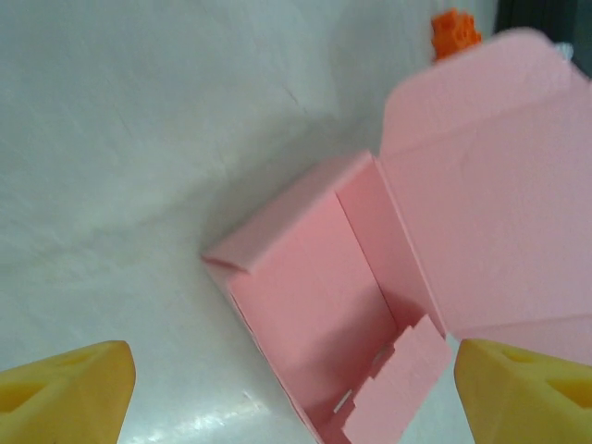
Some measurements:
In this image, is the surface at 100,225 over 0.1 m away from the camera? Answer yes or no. Yes.
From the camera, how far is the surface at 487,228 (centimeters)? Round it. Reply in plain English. The surface at 487,228 sits 21 cm from the camera.
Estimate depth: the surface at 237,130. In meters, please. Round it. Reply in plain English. The surface at 237,130 appears at a camera distance of 0.20 m.
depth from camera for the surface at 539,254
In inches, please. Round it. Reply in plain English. The camera is separated from the surface at 539,254 by 8 in.
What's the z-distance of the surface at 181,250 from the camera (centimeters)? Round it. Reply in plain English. Relative to the camera, the surface at 181,250 sits at a depth of 18 cm.
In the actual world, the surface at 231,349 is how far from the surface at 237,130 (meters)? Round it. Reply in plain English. The direct distance between the surface at 231,349 and the surface at 237,130 works out to 0.12 m.
